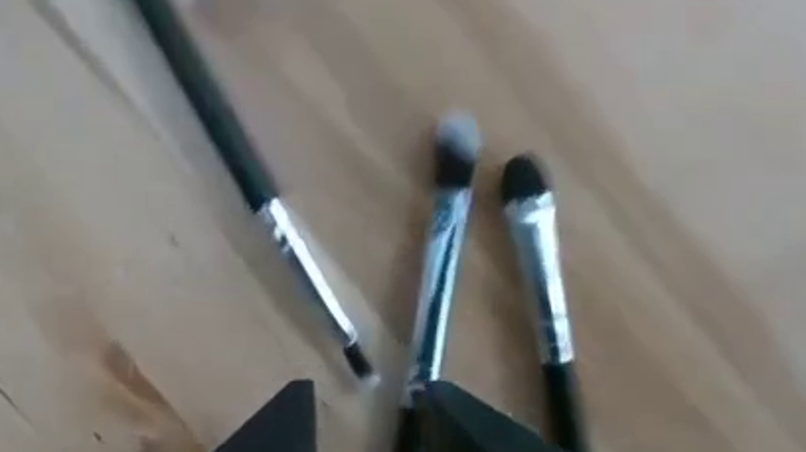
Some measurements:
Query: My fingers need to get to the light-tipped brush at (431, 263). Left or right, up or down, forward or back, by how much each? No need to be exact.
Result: About 11 mm right, 19 mm up and 19 mm forward.
